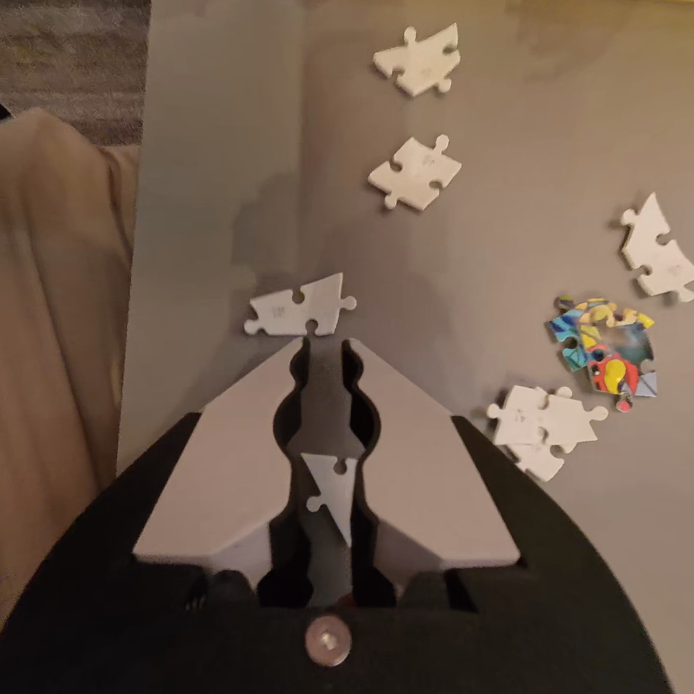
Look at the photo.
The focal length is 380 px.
The 3D distance between the grey desk at [676, 530] and pixel [688, 562] comes to 12 mm.
Seen from the camera, the grey desk at [676, 530] lies at a depth of 152 mm.
How much farther pixel [635, 132] is than pixel [324, 447] from the camera: 37 mm.
